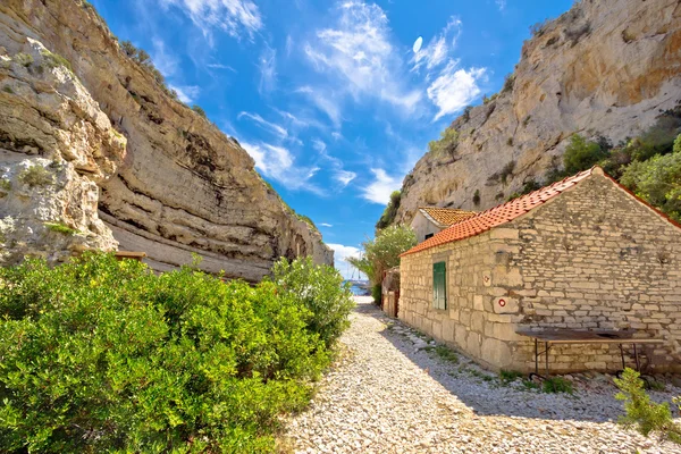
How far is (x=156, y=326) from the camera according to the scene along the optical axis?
2984 millimetres

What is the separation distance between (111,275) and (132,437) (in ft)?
9.84

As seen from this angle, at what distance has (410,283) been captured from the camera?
12133mm

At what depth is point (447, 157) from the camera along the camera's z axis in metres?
37.1

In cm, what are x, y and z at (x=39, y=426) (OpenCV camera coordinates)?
(-208, 138, 203)

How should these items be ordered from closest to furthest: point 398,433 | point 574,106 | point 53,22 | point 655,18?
point 398,433 < point 53,22 < point 655,18 < point 574,106

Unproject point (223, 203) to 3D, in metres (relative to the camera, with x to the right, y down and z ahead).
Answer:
(-8.40, -1.66, 21.00)

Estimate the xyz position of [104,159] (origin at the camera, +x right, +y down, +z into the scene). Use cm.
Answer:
(-1035, -297, 1290)

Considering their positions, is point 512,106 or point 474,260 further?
point 512,106

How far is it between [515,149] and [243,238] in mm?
26533

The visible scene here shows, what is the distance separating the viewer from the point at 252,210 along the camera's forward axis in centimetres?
2266

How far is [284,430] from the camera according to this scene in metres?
3.79

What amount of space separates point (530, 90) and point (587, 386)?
101 feet

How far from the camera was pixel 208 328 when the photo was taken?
11.4 feet

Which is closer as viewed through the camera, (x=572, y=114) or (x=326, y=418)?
(x=326, y=418)

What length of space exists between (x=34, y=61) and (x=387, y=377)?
15050 millimetres

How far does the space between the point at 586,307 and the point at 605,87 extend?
25606 mm

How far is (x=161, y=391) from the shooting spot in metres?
2.40

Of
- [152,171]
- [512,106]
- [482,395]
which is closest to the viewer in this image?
[482,395]

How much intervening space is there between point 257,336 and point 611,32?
109ft

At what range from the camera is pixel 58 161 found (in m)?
9.90

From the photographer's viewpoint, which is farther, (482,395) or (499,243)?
(499,243)

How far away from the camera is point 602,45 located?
2298 centimetres
